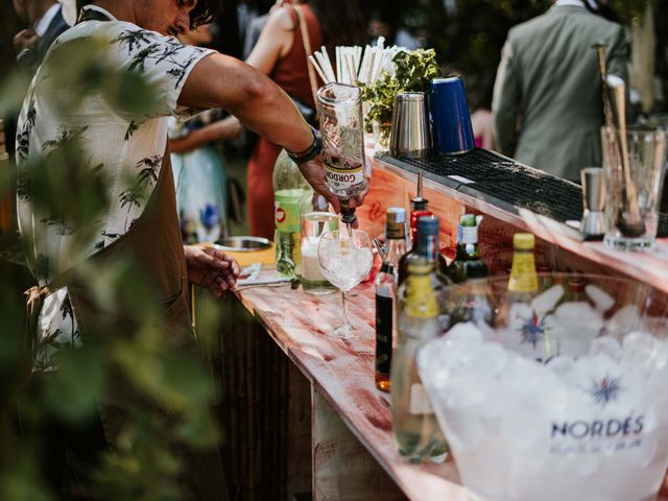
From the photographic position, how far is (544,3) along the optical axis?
27.4 ft

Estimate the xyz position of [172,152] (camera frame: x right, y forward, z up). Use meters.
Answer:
(-0.89, 4.73, 0.54)

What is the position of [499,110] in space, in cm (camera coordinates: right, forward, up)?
(84, 433, 71)

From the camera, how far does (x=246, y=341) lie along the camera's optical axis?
2.86 m

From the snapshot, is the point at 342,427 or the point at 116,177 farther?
the point at 342,427

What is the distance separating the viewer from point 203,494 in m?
2.13

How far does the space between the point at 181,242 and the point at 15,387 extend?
1542 mm

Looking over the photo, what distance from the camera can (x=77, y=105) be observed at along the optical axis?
25.1 inches

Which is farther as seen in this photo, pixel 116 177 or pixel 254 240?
pixel 254 240

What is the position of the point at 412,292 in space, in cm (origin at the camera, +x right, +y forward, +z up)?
(13, 141, -7)

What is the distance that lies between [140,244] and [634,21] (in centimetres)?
719

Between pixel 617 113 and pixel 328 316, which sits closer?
pixel 617 113

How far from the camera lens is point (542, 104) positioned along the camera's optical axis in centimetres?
421

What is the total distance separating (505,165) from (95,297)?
6.00 ft

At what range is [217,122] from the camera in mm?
4684

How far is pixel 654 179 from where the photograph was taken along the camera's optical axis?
1.44 metres

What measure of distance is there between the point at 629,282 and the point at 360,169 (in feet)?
3.09

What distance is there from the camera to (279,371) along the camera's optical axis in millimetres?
2922

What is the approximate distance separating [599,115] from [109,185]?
3846 millimetres

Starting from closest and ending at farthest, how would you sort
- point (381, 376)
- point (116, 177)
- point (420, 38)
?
point (116, 177) → point (381, 376) → point (420, 38)

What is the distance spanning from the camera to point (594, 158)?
13.5ft

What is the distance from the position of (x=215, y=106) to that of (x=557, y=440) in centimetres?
109

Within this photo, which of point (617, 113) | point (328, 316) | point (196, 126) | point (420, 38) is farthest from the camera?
point (420, 38)
